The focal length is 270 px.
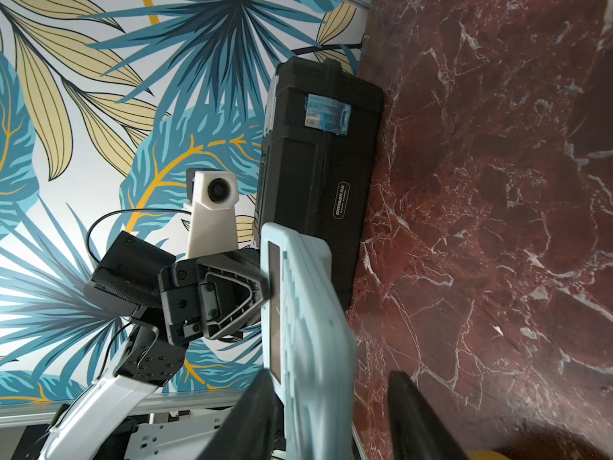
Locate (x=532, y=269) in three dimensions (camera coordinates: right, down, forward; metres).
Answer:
(0.187, 0.030, 0.209)

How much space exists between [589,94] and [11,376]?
1.090 meters

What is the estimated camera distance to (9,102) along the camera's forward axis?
0.529 metres

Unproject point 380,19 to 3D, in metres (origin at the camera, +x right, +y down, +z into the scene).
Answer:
(0.142, -0.370, 0.503)

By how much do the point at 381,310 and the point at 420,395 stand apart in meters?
0.357

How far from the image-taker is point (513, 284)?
0.222m

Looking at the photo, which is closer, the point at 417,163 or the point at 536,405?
the point at 536,405

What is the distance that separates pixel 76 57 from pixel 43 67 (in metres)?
0.057

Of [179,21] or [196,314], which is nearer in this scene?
[196,314]

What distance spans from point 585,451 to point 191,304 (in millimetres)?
304

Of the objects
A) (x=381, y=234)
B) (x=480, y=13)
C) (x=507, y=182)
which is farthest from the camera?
(x=381, y=234)

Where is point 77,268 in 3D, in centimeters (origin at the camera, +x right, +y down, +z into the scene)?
(-49.8, 7.9, 63.9)

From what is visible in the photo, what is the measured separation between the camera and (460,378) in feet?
0.871

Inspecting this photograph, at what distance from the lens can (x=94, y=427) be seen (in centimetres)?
36.1

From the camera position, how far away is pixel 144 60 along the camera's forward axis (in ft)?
1.821

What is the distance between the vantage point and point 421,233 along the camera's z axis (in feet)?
1.123

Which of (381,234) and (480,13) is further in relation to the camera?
(381,234)

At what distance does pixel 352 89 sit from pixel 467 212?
268 mm

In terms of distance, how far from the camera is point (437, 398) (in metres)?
0.294

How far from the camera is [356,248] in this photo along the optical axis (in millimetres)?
497

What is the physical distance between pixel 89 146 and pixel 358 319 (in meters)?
0.611

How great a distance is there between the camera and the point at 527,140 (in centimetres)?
22.2

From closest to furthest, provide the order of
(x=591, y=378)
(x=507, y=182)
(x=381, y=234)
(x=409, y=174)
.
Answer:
(x=591, y=378)
(x=507, y=182)
(x=409, y=174)
(x=381, y=234)
